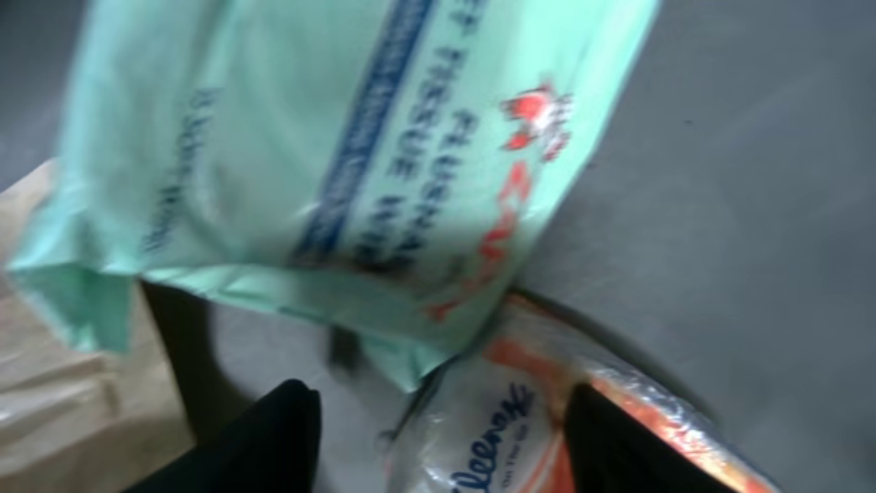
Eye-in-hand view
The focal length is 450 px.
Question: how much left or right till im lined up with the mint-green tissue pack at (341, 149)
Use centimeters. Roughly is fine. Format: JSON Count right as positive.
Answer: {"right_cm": -1}

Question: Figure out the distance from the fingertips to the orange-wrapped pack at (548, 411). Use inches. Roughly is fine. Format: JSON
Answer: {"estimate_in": 1}

